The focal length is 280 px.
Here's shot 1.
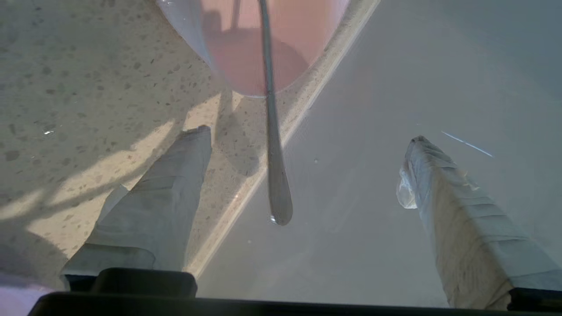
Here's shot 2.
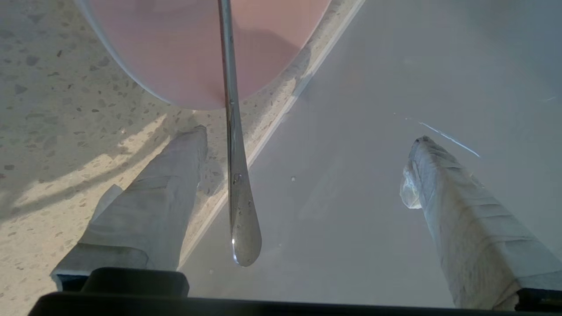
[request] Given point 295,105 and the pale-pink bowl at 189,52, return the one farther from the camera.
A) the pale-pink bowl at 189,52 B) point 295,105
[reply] B
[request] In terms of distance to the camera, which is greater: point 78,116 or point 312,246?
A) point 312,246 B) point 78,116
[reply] A
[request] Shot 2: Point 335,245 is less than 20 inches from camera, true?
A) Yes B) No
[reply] A
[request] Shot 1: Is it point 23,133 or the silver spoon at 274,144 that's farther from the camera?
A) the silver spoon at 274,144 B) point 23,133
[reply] A
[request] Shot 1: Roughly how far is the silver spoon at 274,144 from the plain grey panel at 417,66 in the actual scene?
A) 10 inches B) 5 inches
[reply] B
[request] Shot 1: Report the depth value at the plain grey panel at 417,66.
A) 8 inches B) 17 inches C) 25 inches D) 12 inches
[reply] A
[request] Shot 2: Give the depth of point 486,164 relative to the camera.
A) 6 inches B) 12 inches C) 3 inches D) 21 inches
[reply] A
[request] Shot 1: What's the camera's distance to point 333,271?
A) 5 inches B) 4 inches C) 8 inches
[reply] C
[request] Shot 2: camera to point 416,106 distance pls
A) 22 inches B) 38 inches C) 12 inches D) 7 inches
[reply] D
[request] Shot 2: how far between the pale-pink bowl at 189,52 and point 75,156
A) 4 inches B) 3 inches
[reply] B
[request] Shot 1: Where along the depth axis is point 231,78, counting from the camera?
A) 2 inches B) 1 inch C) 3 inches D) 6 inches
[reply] D
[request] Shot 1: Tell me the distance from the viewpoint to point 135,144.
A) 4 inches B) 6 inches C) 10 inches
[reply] B
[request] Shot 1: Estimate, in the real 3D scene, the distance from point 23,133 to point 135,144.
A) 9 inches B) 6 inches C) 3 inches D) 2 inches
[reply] D
